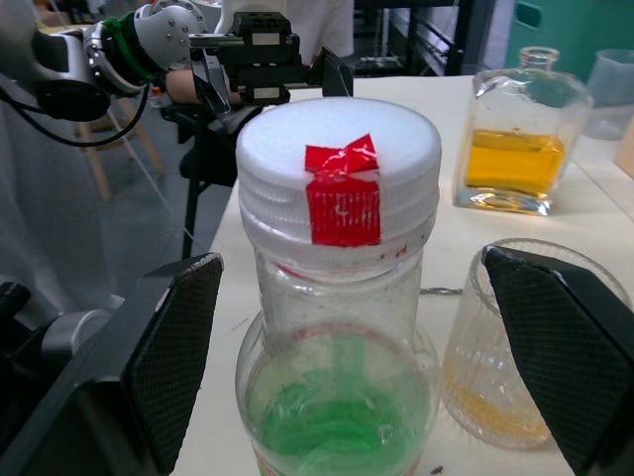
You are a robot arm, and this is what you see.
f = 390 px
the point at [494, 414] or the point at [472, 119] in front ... the point at [494, 414]
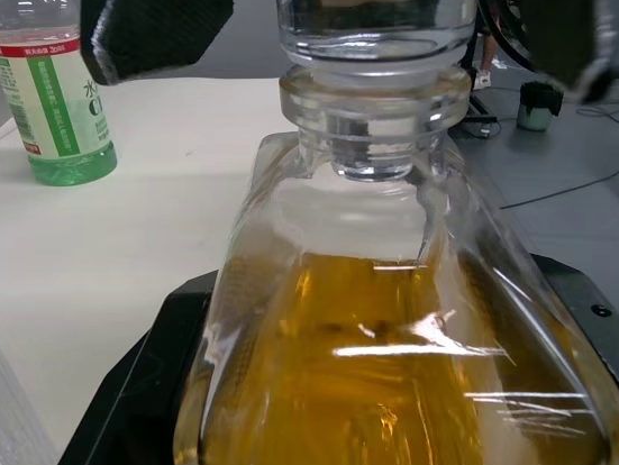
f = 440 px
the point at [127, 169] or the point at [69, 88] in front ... the point at [69, 88]
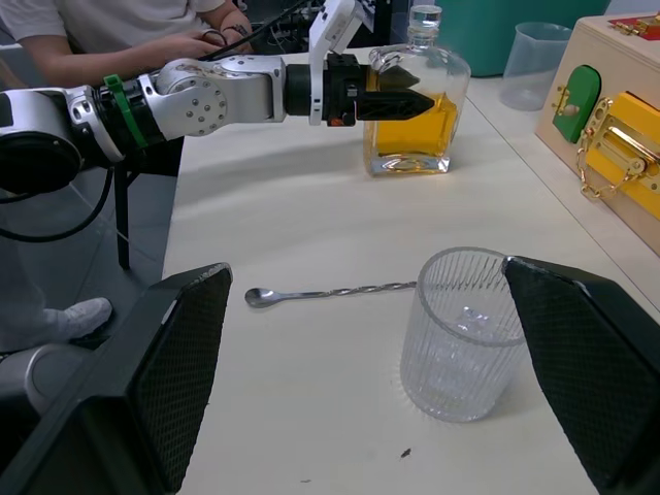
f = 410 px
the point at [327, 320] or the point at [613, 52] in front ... the point at [327, 320]
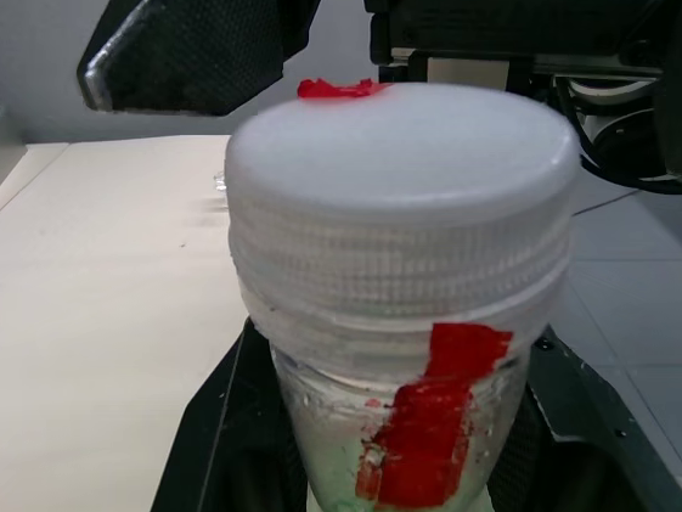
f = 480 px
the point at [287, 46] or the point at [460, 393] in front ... the point at [460, 393]
